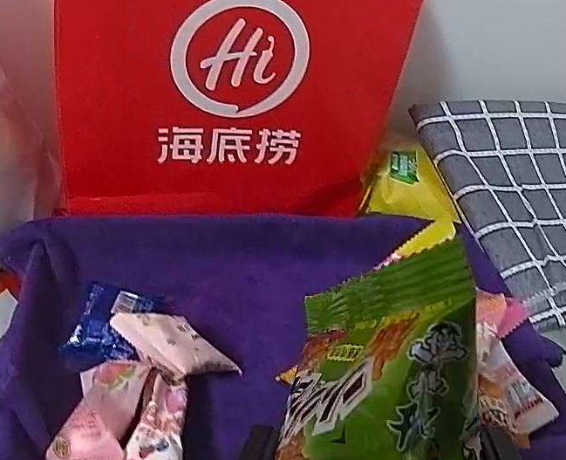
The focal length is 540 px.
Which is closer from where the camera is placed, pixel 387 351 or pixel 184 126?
pixel 387 351

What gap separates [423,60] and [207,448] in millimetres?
387

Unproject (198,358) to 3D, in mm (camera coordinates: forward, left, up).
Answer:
(272, 45, -65)

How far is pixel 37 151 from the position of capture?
360mm

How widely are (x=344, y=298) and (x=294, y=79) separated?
0.236 m

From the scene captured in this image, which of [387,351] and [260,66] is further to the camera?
[260,66]

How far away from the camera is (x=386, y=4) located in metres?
0.312

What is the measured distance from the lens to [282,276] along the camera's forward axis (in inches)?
15.22

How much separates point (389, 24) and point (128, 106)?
0.169m

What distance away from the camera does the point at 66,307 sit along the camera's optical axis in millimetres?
325

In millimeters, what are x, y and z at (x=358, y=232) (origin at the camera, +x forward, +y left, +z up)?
(402, -57, -2)

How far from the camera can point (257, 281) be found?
14.88 inches

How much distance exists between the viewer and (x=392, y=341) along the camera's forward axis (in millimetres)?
98

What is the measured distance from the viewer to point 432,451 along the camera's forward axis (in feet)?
0.287

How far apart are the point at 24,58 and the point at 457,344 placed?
0.404 m

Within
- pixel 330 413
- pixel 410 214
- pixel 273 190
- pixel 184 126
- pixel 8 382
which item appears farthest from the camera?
pixel 410 214

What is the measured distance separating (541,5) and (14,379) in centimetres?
53.9

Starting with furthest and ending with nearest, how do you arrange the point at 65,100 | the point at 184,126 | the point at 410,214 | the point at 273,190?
the point at 410,214 > the point at 273,190 > the point at 184,126 > the point at 65,100

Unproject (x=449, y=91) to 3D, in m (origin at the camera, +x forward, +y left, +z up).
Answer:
(0.506, -0.160, 0.142)

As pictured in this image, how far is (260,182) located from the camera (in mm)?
377

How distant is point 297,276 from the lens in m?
0.389

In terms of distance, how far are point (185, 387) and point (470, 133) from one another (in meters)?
0.335

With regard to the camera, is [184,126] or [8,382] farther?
[184,126]
